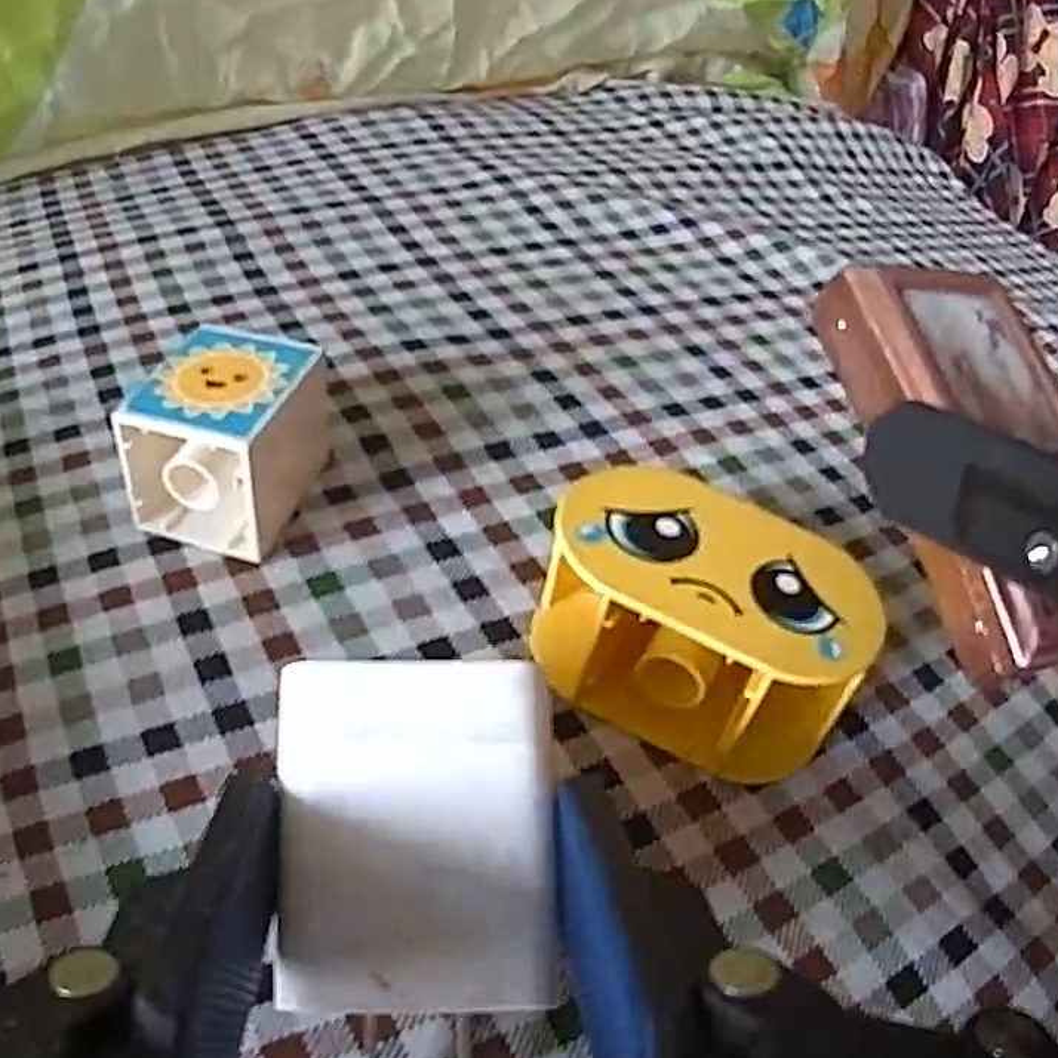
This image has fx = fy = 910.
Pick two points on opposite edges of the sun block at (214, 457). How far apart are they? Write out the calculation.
Actual span ≈ 4.8 cm
Endpoints: (195, 546), (243, 329)
Apparent span = √((243 − 195)² + (546 − 329)²) = 222 px
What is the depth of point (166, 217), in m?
0.30
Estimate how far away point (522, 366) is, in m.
0.24
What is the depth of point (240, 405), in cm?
17.4
